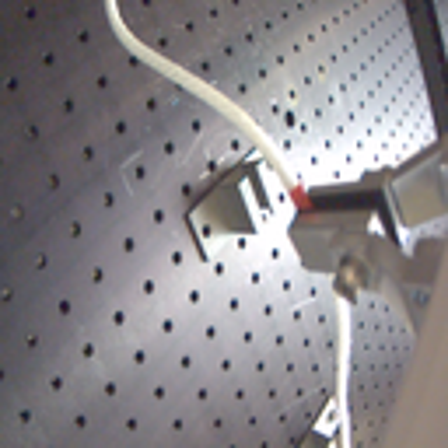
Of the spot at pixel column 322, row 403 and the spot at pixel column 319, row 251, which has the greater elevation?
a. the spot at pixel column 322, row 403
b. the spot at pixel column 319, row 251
b.
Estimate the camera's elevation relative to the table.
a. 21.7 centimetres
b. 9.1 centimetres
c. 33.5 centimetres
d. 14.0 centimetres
a.
